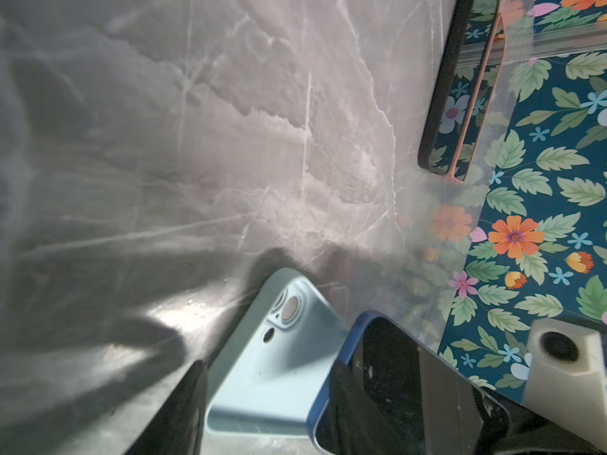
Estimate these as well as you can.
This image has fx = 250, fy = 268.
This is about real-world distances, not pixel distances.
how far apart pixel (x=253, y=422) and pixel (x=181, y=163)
That's roughly 5.2 in.
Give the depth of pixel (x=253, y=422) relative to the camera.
Pixel (x=253, y=422) sits about 5.3 in away.
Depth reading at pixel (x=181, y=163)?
Somewhere near 2.9 in.
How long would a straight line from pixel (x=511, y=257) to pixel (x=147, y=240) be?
That's roughly 30.0 in.
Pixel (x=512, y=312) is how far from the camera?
Close to 25.1 in.
